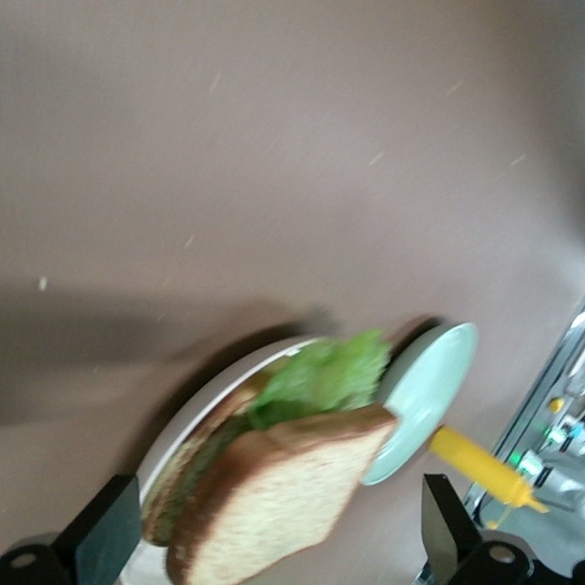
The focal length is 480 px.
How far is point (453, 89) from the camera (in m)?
0.315
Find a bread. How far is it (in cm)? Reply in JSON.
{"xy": [274, 495], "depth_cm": 23.3}
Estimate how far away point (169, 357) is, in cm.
23.8
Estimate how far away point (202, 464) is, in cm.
24.2
